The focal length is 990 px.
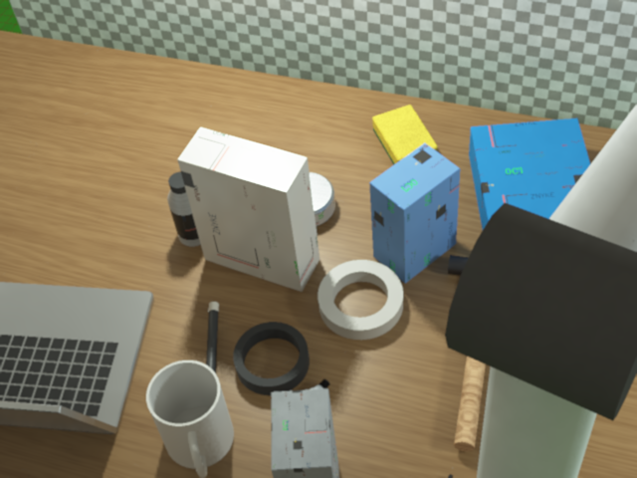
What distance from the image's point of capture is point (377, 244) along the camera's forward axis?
4.525 ft

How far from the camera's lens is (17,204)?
5.015 feet

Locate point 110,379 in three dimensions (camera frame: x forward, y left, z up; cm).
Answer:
(130.9, 27.4, -18.6)

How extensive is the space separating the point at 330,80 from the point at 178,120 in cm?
31.9

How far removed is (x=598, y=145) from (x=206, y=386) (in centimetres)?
70.9

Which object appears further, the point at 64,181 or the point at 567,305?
the point at 64,181

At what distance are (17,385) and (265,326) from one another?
33.6cm

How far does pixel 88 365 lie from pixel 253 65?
2.363 ft

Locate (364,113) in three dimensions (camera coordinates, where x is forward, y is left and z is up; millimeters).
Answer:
(1594, -74, 202)

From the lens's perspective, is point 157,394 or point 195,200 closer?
point 157,394

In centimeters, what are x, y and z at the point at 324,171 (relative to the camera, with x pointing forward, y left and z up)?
(152.2, -1.0, 10.3)

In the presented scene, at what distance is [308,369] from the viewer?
4.291 ft

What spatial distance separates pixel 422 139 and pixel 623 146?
0.962 metres

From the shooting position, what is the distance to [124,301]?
4.546ft

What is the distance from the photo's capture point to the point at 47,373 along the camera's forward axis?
4.337ft

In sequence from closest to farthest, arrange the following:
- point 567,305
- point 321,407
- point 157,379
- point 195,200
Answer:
point 567,305, point 321,407, point 157,379, point 195,200

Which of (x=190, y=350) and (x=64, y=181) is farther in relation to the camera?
(x=64, y=181)

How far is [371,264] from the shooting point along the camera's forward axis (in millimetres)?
1378

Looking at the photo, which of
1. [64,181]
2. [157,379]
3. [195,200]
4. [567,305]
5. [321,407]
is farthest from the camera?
[64,181]

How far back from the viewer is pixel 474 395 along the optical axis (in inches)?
48.80

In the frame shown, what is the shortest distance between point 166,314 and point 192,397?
0.160 meters

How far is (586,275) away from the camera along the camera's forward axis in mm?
435

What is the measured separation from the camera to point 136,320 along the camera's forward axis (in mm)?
1365
